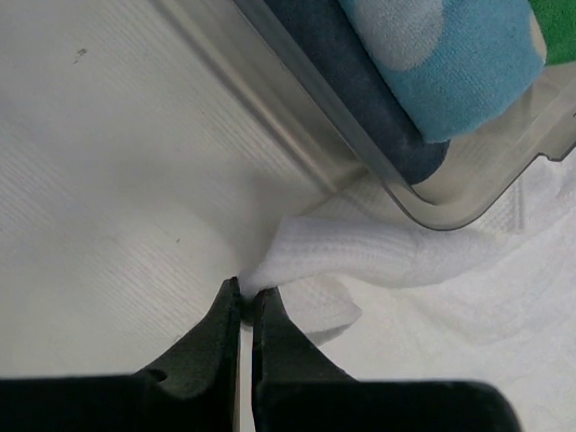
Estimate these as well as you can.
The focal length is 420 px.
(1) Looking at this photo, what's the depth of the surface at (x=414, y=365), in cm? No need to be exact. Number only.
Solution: 39
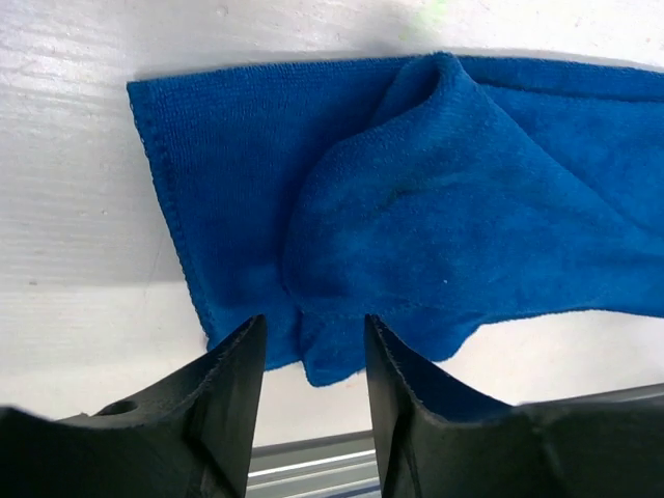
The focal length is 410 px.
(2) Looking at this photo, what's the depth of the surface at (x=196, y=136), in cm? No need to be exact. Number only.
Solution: 12
